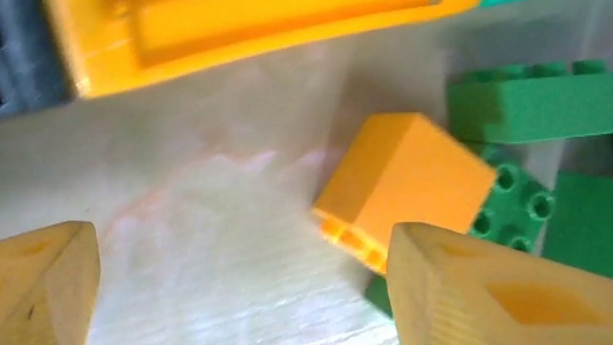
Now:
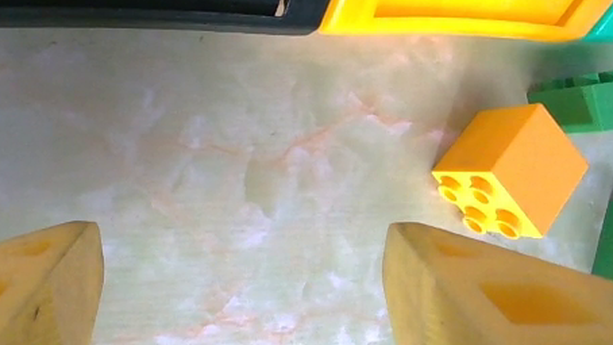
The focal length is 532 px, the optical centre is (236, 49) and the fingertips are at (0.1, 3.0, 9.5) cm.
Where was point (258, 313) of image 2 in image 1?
out of view
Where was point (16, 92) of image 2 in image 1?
out of view
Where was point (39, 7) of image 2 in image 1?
out of view
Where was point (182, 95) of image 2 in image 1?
out of view
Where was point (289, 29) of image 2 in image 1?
[32, 110]
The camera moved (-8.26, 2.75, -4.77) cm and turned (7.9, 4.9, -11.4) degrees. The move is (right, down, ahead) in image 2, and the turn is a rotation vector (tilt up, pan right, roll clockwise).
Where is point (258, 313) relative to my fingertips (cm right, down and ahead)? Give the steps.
In image 1: out of view, so can't triangulate
Estimated depth ~ 18.1 cm
Right of the camera = (x - centre x) * depth / focal length = (258 - 236) * 18.1 / 532 = 0.7 cm
Down from the camera = (y - centre y) * depth / focal length = (313 - 49) * 18.1 / 532 = 9.0 cm
Offset = (right, down, depth) - fingertips = (0.7, 9.0, 18.1) - (0.1, 3.0, 9.5) = (0.6, 6.0, 8.6) cm
Would the fingertips close on that exact spot? no
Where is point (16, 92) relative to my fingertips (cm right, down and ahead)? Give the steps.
In image 1: out of view, so can't triangulate
Estimated depth ~ 16.9 cm
Right of the camera = (x - centre x) * depth / focal length = (16 - 236) * 16.9 / 532 = -7.0 cm
Down from the camera = (y - centre y) * depth / focal length = (92 - 49) * 16.9 / 532 = 1.4 cm
Offset = (right, down, depth) - fingertips = (-7.0, 1.4, 16.9) - (0.1, 3.0, 9.5) = (-7.1, -1.6, 7.4) cm
Would the fingertips close on that exact spot? no
